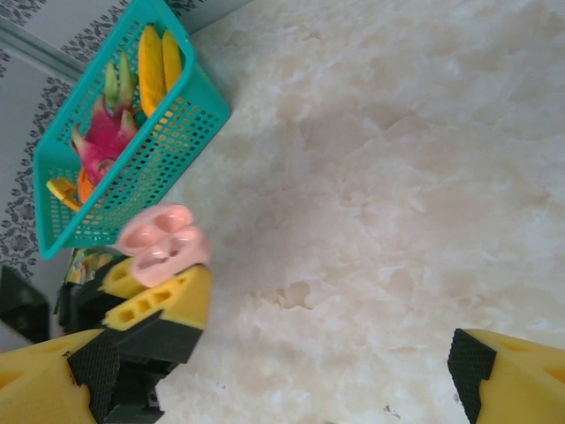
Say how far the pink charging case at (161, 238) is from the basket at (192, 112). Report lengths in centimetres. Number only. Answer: 24.9
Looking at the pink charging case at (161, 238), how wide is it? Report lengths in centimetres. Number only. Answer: 4.3
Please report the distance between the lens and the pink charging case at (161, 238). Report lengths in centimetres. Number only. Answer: 22.2
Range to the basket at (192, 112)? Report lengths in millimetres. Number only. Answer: 424
